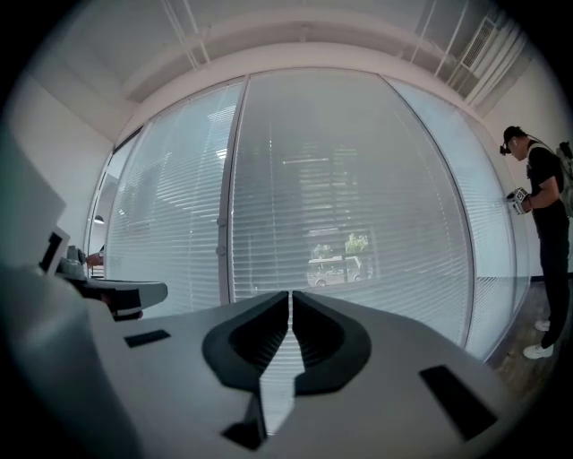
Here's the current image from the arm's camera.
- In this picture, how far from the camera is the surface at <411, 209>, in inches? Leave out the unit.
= 8.3
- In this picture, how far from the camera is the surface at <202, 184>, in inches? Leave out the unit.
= 10.2
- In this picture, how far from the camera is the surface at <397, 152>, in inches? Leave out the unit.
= 9.5
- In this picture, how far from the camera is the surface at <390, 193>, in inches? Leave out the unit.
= 8.7
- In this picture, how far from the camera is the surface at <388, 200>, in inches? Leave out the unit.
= 8.6
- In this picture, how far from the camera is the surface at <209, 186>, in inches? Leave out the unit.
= 10.1
